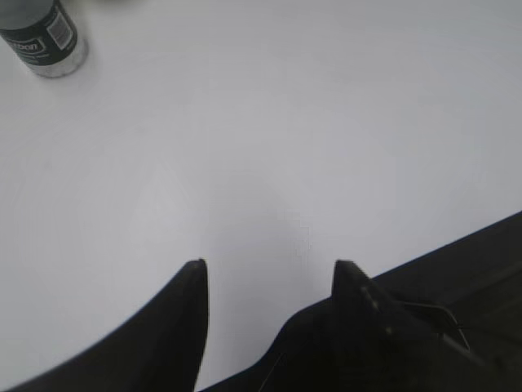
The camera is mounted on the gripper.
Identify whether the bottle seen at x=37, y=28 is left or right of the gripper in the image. Left, judging by the image.
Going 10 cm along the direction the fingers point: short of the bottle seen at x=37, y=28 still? Yes
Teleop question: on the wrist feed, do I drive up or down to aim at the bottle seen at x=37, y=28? Up, in the image.
